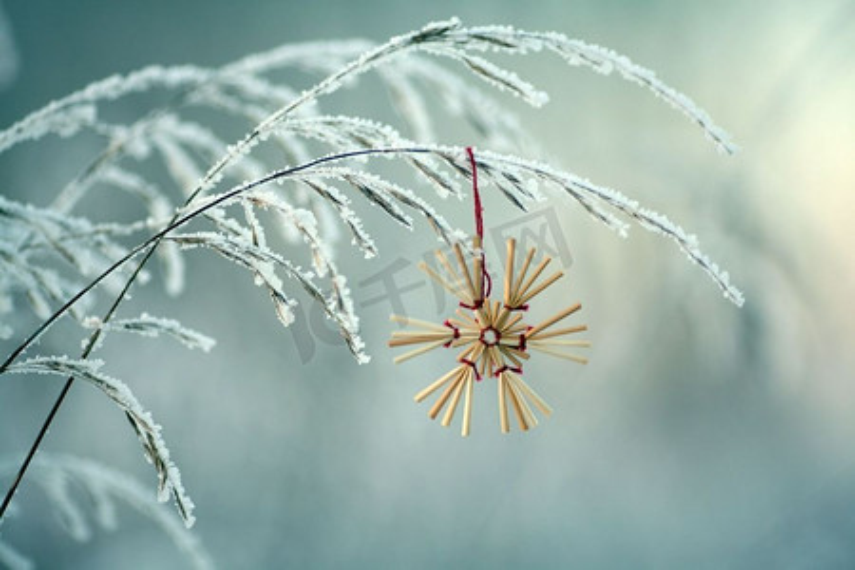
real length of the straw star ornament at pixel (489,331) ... 8 cm
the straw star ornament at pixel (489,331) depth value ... 35 cm
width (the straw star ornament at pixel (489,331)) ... 5 cm
